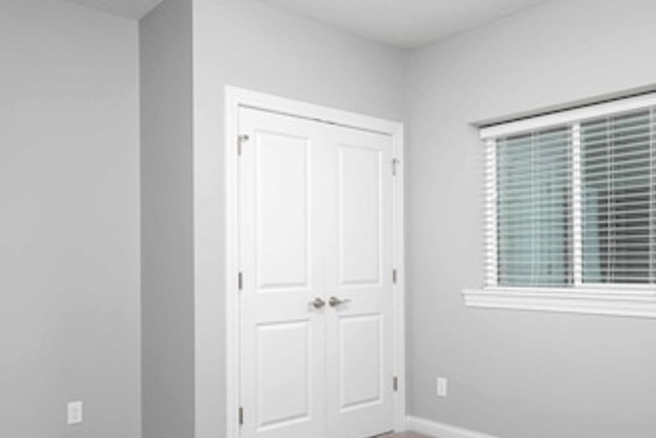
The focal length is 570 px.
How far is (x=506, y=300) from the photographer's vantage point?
11.6 feet

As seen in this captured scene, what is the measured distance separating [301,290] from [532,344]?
1.46m

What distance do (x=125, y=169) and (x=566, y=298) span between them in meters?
2.79

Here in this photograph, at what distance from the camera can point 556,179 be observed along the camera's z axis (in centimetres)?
345

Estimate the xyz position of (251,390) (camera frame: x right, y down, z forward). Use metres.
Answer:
(-0.44, 1.02, 3.31)

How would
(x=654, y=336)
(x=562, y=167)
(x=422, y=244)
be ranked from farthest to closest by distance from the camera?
(x=422, y=244), (x=562, y=167), (x=654, y=336)

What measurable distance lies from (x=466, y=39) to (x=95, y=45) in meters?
2.34

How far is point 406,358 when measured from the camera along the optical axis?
4.10 meters

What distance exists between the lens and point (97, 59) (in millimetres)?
3645

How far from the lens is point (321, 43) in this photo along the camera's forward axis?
12.5 feet

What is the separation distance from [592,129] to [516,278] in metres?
1.01

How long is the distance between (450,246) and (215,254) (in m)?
1.62

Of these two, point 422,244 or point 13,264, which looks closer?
point 13,264

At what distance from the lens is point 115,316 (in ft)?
11.7

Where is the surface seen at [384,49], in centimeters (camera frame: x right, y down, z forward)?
(42, -119, 418)

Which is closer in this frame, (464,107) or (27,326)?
(27,326)

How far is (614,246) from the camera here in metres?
3.14

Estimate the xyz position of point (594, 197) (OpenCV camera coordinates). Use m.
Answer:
(1.56, -0.12, 3.25)

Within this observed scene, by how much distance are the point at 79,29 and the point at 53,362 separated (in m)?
1.96

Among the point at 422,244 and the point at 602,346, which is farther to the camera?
the point at 422,244

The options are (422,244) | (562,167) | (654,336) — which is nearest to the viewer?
(654,336)

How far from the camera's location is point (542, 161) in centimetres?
354

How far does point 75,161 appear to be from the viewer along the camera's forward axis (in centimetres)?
351
